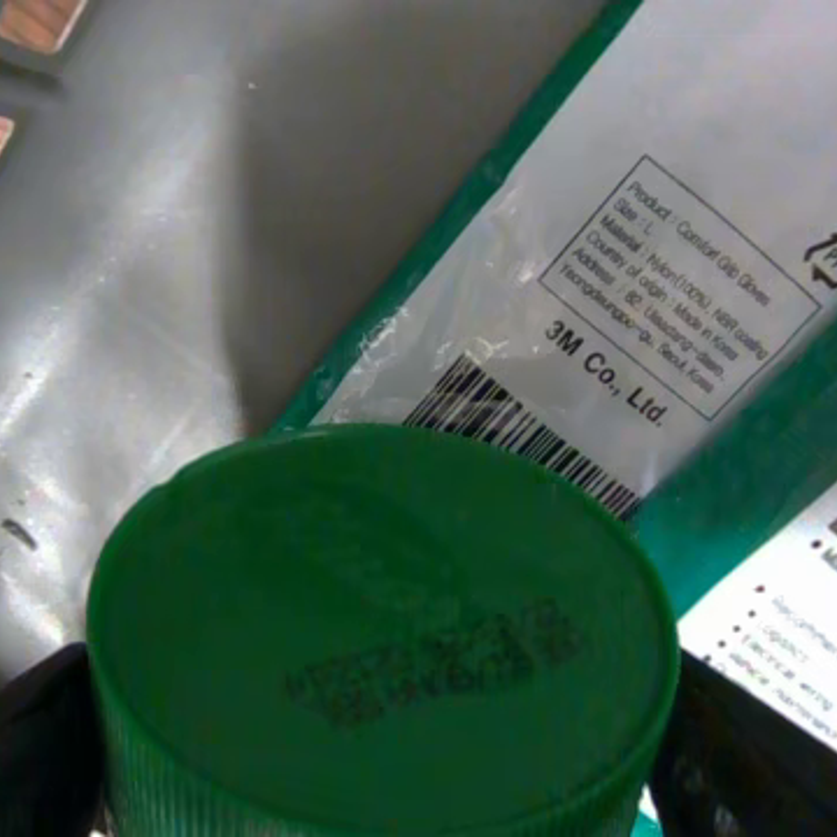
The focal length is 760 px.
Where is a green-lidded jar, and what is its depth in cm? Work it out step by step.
Pixel: (384, 624)
Endpoints: (89, 632), (673, 629)
Apparent size = √((673 − 89)² + (632 − 629)²) = 584 px
True size ≈ 6.2 cm
Depth = focal length × true size / apparent size = 760 × 6.2 / 584 = 8.1 cm
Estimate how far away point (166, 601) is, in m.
0.080
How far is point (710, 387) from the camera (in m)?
0.112
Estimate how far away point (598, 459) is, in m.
0.117
